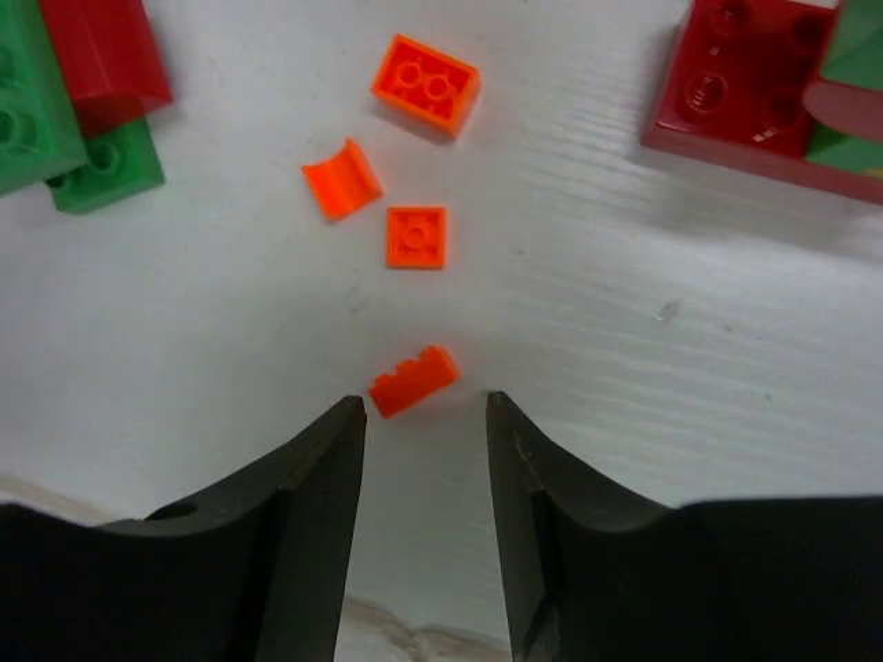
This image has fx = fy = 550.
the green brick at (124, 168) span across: 1.8 cm.
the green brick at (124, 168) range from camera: 15.4 cm.
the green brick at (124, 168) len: 3.1 cm.
